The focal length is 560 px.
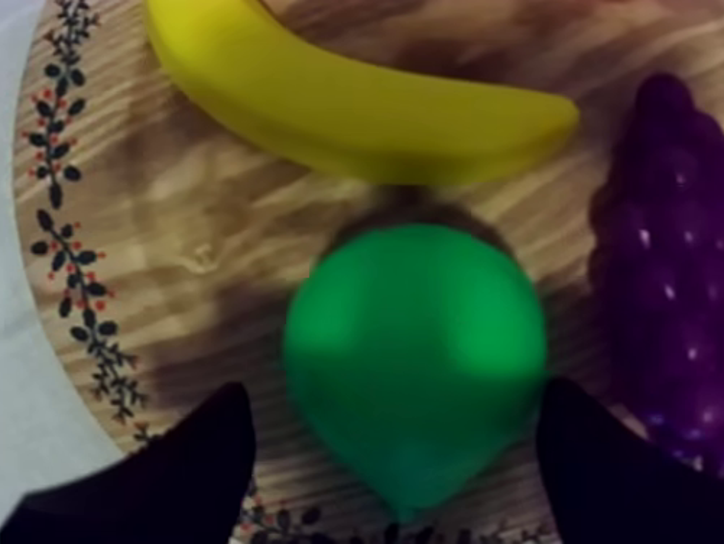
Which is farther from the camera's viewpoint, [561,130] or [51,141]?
[51,141]

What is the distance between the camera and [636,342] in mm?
133

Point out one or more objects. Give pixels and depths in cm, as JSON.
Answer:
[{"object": "round wooden board", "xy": [205, 204], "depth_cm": 16.8}, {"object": "purple grapes", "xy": [704, 275], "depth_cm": 11.7}, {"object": "green pear", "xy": [415, 355], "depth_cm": 12.3}, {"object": "yellow banana", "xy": [350, 102], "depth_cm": 13.1}]

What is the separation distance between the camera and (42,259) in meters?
0.17

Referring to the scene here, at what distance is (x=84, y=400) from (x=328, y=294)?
0.10m

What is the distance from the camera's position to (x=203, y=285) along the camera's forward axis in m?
0.17

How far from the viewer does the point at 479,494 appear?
0.542 ft

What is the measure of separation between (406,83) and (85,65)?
111 mm

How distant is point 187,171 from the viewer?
167mm

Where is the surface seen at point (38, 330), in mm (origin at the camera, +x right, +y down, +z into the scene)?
(-118, 21, 179)

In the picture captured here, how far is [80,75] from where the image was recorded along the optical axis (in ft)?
0.54

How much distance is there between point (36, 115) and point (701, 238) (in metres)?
0.21

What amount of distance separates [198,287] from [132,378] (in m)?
0.04

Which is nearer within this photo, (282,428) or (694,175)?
(694,175)

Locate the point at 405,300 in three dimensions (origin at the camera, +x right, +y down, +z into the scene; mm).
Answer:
(10, 6, 125)

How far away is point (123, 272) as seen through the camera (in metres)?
0.17

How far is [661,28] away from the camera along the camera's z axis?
0.15m
